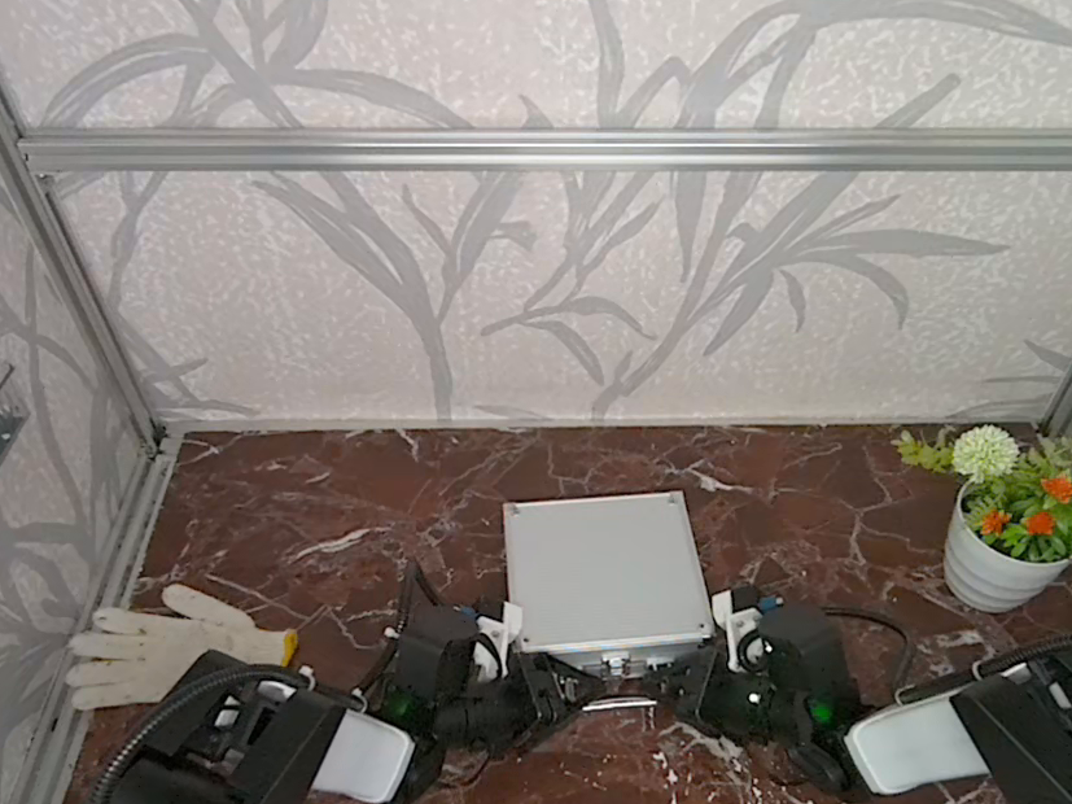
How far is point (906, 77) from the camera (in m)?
0.932
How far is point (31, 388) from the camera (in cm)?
103.2
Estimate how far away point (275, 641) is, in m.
1.019
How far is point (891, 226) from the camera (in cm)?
105.8
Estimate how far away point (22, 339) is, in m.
1.009
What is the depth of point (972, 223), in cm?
105.9
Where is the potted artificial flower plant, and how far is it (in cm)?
(1023, 516), 94.2 cm
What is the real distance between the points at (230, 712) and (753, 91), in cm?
75.9
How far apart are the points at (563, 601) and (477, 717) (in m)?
0.188
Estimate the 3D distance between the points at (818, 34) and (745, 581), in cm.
56.1
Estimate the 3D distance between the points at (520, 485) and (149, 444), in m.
0.497
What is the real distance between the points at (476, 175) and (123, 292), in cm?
44.2
